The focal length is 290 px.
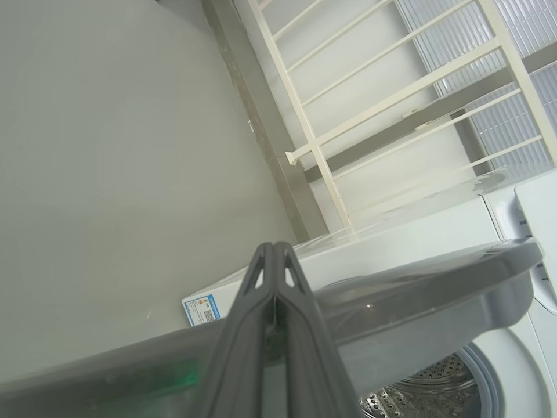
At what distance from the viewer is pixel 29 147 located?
0.564 m

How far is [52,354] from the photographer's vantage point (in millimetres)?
499

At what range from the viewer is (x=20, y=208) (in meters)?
0.523

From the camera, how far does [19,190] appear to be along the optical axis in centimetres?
53.1
